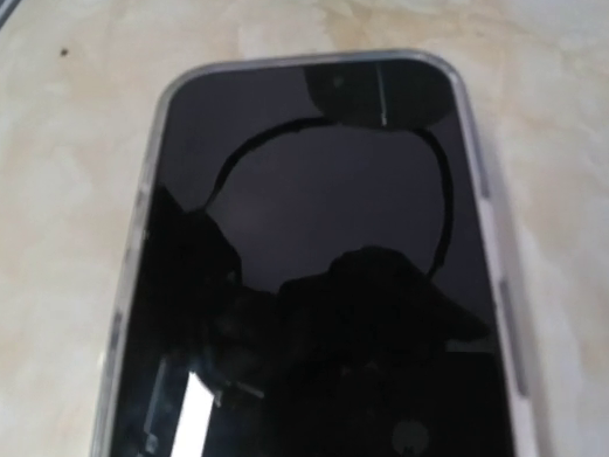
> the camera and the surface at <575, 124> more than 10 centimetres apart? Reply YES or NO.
YES
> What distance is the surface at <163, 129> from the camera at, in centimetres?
14.3 centimetres
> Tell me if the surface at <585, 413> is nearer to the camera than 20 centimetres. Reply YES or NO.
YES
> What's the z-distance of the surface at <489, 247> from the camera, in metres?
0.122 metres
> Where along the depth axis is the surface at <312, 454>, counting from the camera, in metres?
0.102 metres
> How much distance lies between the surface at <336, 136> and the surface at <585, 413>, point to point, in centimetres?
8.5 centimetres
